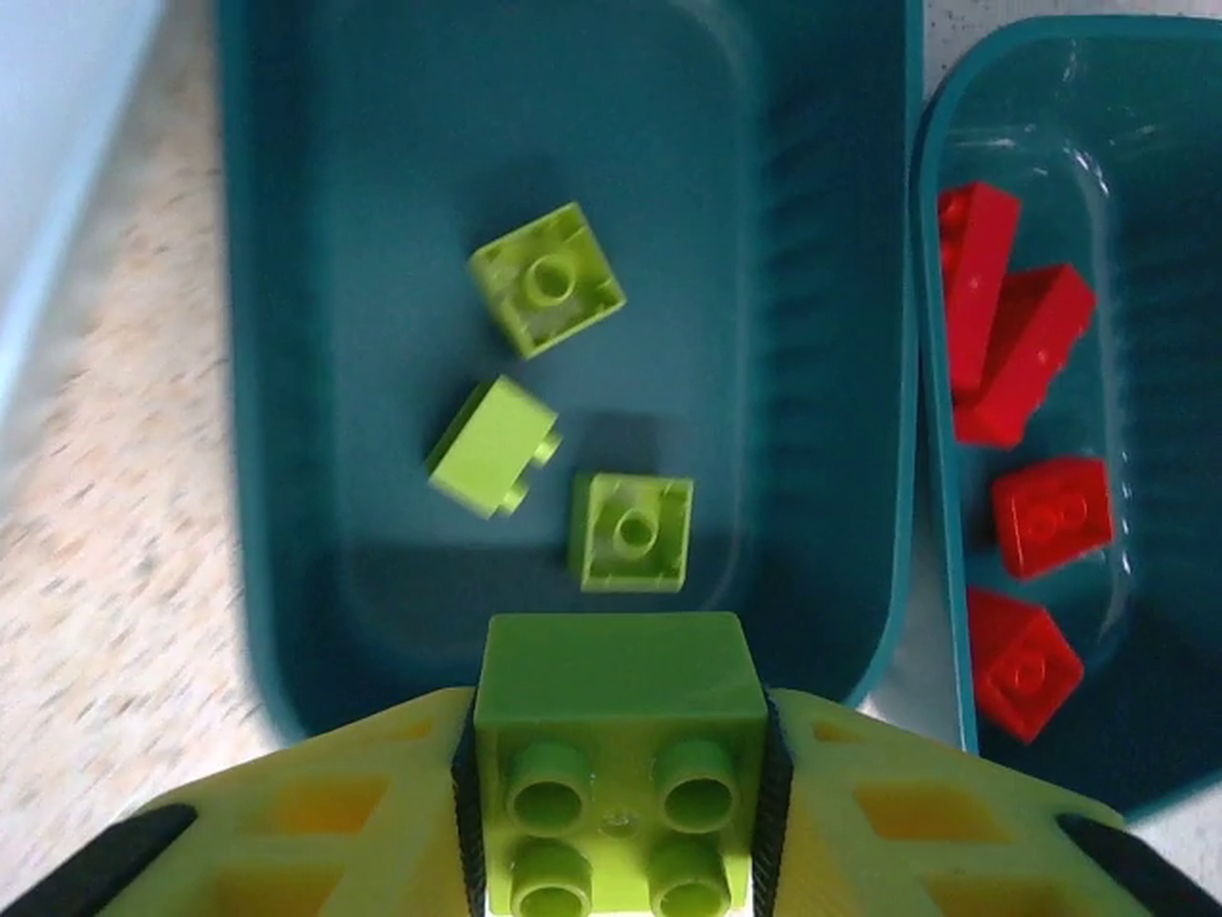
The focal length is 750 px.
Is the small lime-green lego at pixel (545, 277) small enough across to fit a 1.5 cm opening?
no
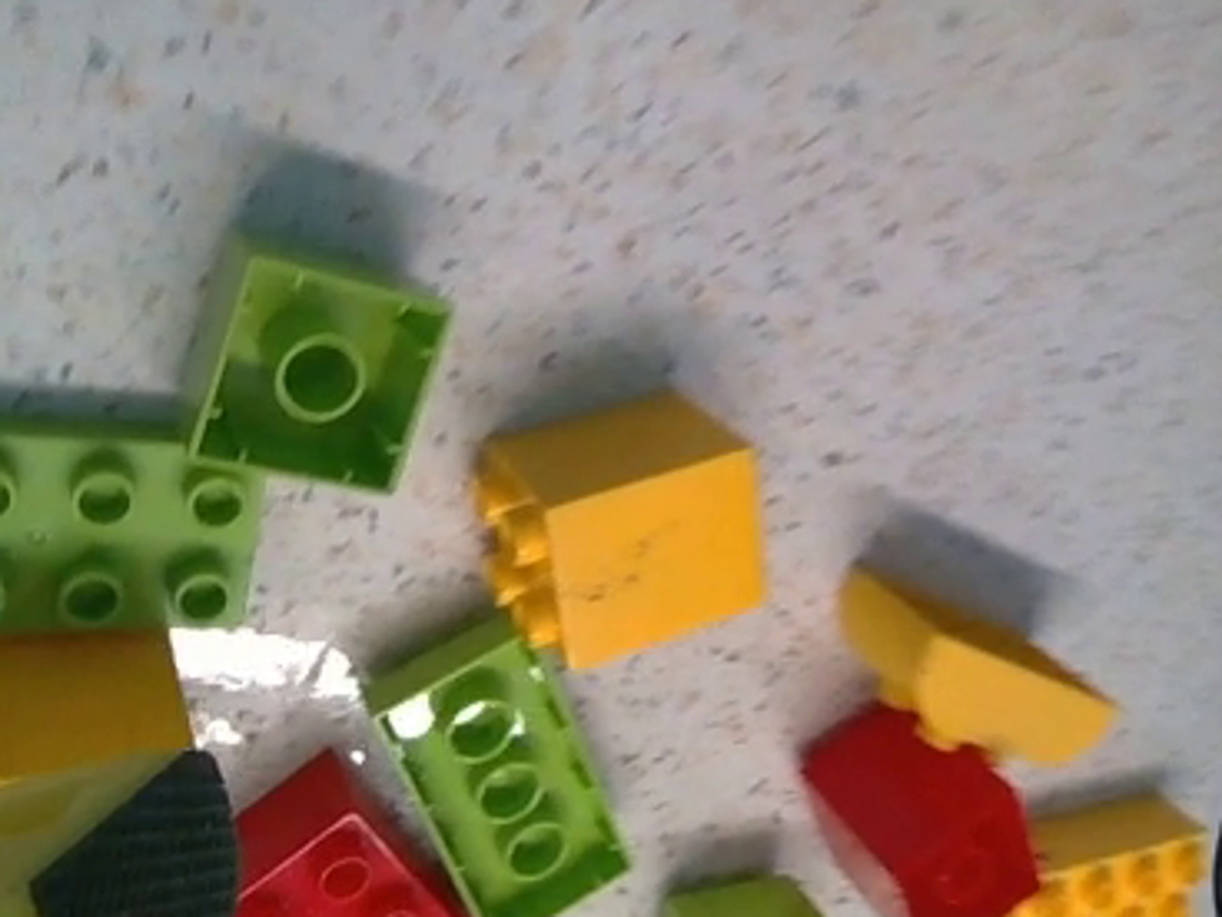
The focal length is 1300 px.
Is the yellow lego at pixel (622, 513) small enough across to fit a 11 cm opening?
yes
